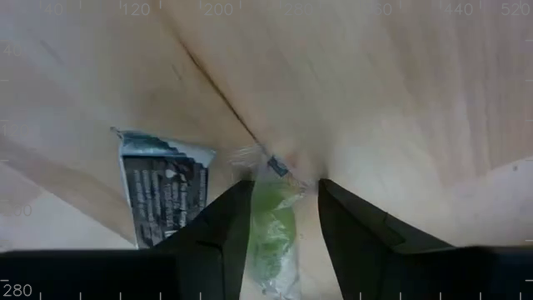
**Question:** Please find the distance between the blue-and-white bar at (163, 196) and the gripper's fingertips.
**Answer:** Roughly 4.9 centimetres.

